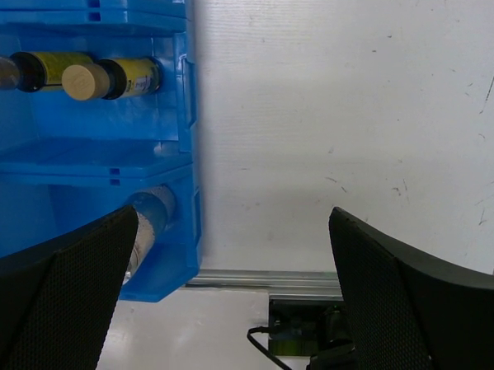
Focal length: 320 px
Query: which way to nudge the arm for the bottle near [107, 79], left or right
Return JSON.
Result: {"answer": "left"}
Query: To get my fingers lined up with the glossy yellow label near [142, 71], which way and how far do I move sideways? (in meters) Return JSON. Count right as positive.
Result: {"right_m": -0.103}
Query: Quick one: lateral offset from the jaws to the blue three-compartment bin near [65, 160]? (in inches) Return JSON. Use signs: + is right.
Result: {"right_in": -7.3}
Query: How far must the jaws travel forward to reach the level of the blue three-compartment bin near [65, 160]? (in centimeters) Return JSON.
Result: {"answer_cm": 14.5}
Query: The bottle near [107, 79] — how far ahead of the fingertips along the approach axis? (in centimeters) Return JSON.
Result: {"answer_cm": 15.1}
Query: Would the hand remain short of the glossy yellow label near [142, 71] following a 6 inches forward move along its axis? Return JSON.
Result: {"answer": true}
